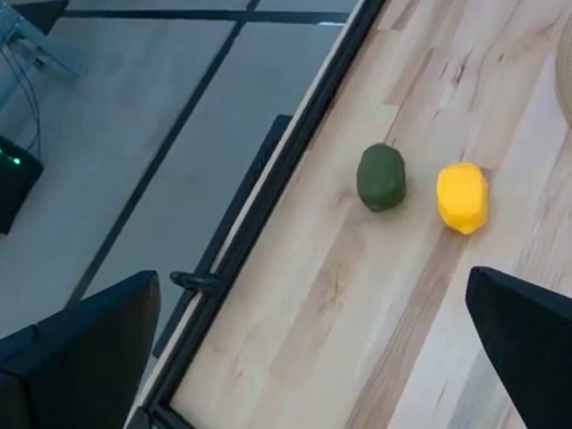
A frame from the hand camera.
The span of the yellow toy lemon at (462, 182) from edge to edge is 4 cm.
